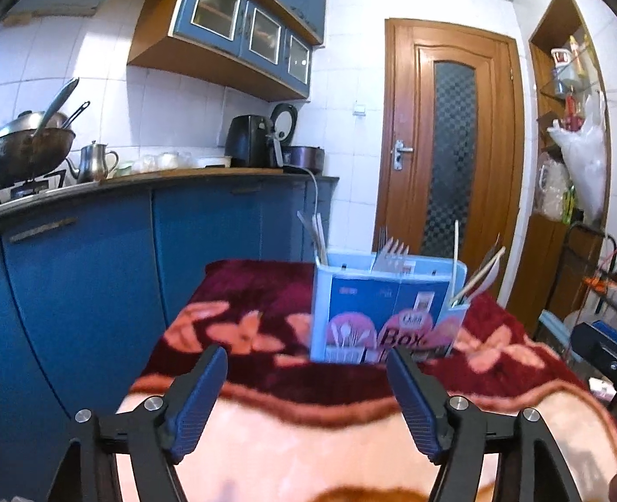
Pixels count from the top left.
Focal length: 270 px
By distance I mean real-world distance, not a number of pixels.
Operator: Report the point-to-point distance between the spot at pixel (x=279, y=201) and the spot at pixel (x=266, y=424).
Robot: 0.988 metres.
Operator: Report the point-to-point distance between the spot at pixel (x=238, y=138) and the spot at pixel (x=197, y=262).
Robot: 0.726 metres.
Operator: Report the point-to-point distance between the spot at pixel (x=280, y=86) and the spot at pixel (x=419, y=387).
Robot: 1.608 metres.
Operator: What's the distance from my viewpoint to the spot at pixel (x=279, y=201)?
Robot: 1.110 metres.
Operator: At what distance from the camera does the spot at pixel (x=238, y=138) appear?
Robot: 1.181 metres.
